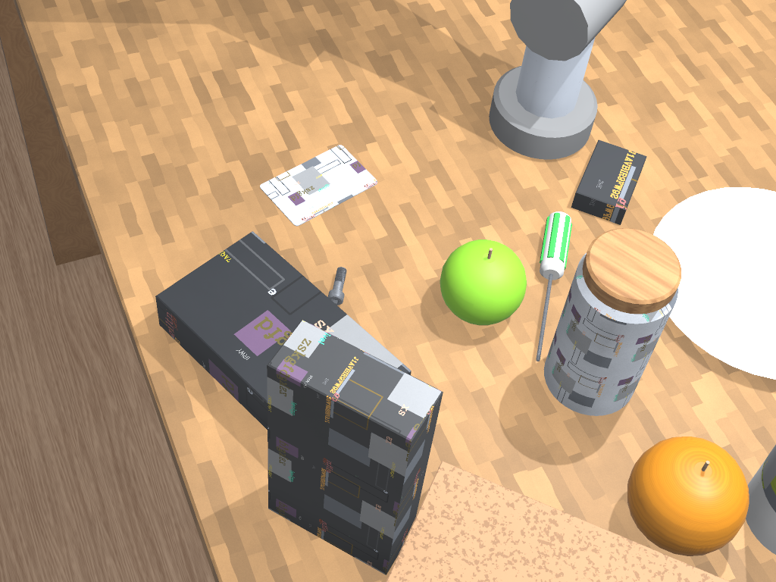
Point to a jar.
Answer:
(611,320)

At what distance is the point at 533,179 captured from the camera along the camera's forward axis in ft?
3.294

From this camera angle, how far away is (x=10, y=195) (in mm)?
1818

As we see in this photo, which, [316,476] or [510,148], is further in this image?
[510,148]

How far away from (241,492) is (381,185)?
306 millimetres

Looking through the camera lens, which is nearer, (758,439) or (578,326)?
(578,326)

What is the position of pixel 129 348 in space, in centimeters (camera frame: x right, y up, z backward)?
(-36.9, -8.3, -166.6)

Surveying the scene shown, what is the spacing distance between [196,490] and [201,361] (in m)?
0.102

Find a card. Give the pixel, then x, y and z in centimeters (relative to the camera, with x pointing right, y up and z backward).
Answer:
[318,185], at (-5.8, 8.9, -98.0)

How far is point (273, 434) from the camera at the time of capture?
2.341ft

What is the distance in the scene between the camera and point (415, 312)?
2.984ft

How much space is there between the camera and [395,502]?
0.695m

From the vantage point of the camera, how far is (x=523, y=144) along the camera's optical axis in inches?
39.58

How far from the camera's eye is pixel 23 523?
1496mm

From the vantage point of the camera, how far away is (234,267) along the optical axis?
87.4cm

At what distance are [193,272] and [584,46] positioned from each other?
1.141 ft

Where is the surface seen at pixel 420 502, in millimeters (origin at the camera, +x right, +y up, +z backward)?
(23, -147, -812)

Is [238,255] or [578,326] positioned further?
[238,255]

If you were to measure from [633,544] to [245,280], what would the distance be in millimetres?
335
